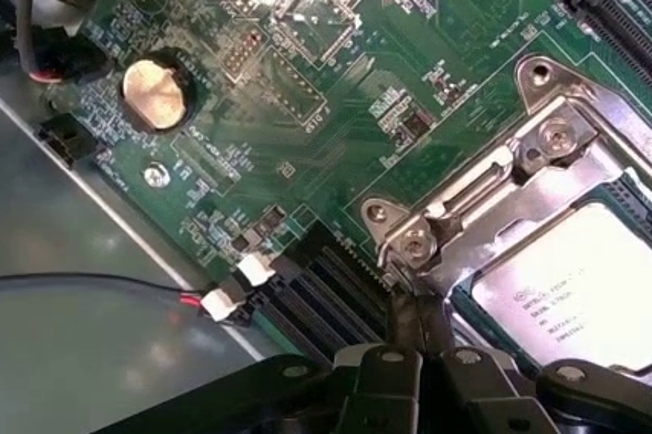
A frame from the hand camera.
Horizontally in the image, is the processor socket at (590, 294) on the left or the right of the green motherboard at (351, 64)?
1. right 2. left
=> 1
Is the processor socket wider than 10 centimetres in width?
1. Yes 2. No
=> 2
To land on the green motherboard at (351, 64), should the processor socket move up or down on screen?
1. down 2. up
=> 2
